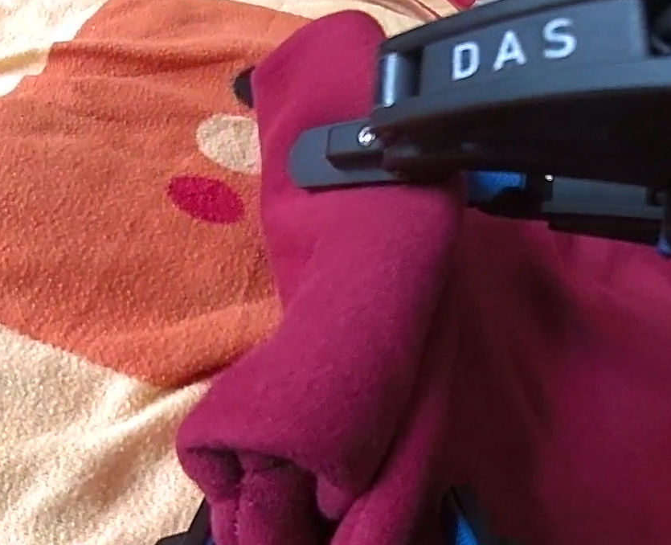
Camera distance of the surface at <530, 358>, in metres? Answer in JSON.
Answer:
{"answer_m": 0.172}
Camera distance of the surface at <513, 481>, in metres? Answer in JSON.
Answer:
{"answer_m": 0.138}
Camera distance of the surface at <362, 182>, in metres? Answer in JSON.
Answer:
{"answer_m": 0.126}
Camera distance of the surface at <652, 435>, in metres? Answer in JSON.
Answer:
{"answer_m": 0.176}
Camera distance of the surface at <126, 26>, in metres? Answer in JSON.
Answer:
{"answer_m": 0.229}
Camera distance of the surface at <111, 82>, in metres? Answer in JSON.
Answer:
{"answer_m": 0.205}
